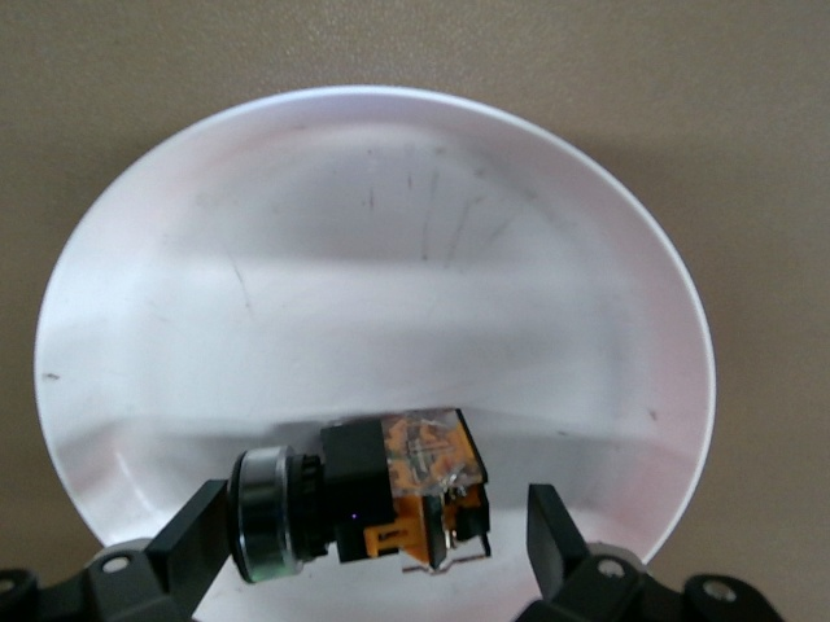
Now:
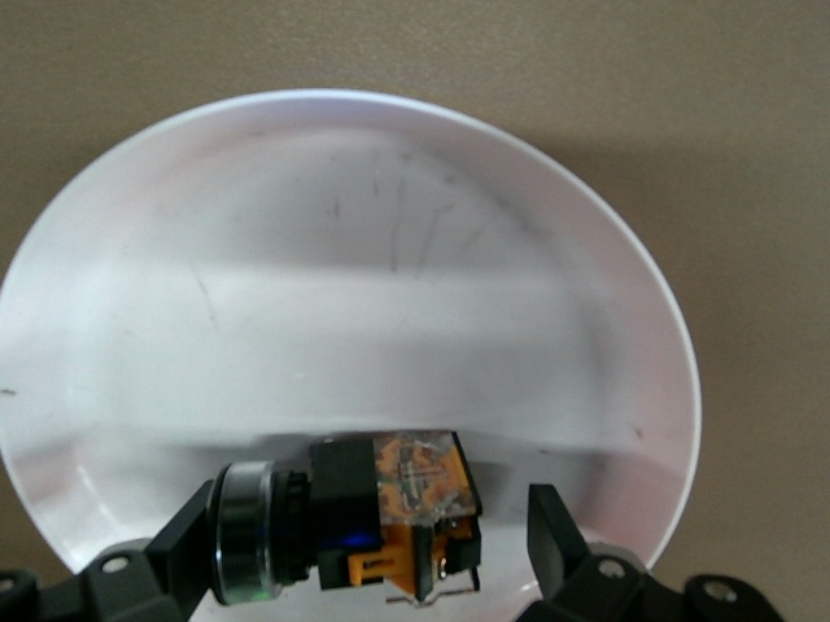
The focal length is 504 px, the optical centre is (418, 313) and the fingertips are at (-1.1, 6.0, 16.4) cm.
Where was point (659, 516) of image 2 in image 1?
[670, 497]
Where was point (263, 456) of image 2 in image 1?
[281, 441]
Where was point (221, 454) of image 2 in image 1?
[251, 435]
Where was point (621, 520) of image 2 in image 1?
[632, 500]
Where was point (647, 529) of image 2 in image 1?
[657, 510]
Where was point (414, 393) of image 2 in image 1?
[438, 377]
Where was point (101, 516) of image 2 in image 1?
[137, 500]
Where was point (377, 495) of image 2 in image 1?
[387, 471]
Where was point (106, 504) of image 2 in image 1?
[141, 488]
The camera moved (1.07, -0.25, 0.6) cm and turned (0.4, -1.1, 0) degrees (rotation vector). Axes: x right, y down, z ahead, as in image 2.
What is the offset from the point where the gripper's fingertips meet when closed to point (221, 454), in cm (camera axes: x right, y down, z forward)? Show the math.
Same point in image 1: (251, 435)
Lens distortion: small
Without the rotation = (251, 435) rotated by (-0.4, 1.1, 0) degrees = (261, 438)
Disparity in x = 261 - 221 = 40 px
Pixels from centre = 261 - 418 = -157 px
Depth = (focal length * move right - pixels from centre * move ahead) / disparity = (504 * 1.07 - (-157) * 0.6) / 40 = (539.28 - (-94.2)) / 40 = 633.48 / 40 = 15.8 cm
Right of the camera = (x - centre x) * depth / focal length = (221 - 418) * 15.8 / 504 = -6.2 cm
Down from the camera = (y - centre y) * depth / focal length = (454 - 313) * 15.8 / 504 = 4.4 cm
From the fingertips = (right, down, depth) - fingertips = (-6.2, 4.4, 15.8) - (-1.1, 6.0, 16.4) = (-5.1, -1.6, -0.6) cm
If I closed now, would that point be between the fingertips? no
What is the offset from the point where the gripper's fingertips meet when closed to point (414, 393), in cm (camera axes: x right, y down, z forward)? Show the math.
Same point in image 1: (438, 377)
Lens distortion: small
Without the rotation = (438, 377) rotated by (-0.4, 1.1, 0) degrees = (448, 381)
Disparity in x = 448 - 414 = 34 px
Pixels from centre = 448 - 418 = 30 px
Depth = (focal length * move right - pixels from centre * move ahead) / disparity = (504 * 1.07 - 30 * 0.6) / 34 = (539.28 - 18) / 34 = 521.28 / 34 = 15.3 cm
Right of the camera = (x - centre x) * depth / focal length = (414 - 418) * 15.3 / 504 = -0.1 cm
Down from the camera = (y - centre y) * depth / focal length = (393 - 313) * 15.3 / 504 = 2.4 cm
From the fingertips = (right, down, depth) - fingertips = (-0.1, 2.4, 15.3) - (-1.1, 6.0, 16.4) = (1.0, -3.6, -1.1) cm
If I closed now, would that point be between the fingertips? no
